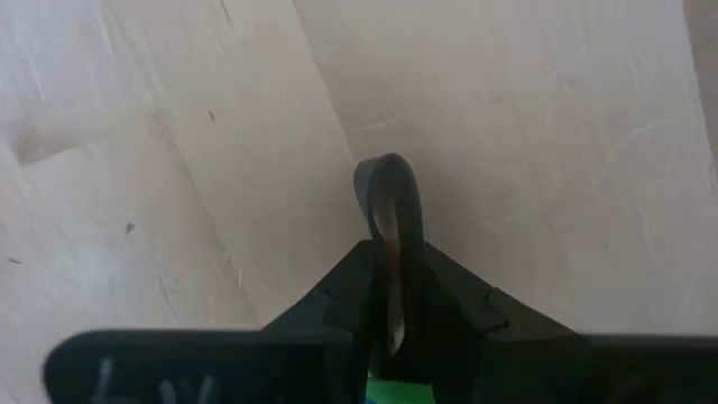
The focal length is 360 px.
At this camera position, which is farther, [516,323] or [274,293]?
[274,293]

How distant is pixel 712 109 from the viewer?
95 millimetres

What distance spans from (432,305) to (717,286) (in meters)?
0.090

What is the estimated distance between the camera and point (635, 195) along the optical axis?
10.1cm

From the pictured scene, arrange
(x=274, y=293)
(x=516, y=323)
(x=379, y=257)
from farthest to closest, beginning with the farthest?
(x=274, y=293), (x=379, y=257), (x=516, y=323)

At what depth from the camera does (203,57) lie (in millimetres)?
99

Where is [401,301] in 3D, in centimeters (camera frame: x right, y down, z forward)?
(1.1, 2.6, 9.3)

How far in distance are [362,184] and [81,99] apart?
0.083 m

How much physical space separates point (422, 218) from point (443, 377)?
42mm

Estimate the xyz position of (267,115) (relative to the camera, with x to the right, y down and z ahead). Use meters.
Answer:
(-0.025, -0.024, 0.101)

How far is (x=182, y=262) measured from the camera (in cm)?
11.1

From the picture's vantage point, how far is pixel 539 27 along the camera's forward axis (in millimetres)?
93

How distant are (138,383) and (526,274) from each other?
0.101 metres

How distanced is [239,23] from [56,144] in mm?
65

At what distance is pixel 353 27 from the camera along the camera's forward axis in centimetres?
9.6

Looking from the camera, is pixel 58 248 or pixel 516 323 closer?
pixel 516 323

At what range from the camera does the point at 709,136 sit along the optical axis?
97 millimetres

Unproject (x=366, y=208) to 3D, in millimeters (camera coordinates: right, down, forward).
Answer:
(3, 2, 101)

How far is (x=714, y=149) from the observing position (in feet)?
0.319

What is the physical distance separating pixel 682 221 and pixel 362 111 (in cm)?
9.5

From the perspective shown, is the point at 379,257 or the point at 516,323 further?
the point at 379,257

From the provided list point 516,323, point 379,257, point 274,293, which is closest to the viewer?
point 516,323

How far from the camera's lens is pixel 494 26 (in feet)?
0.308
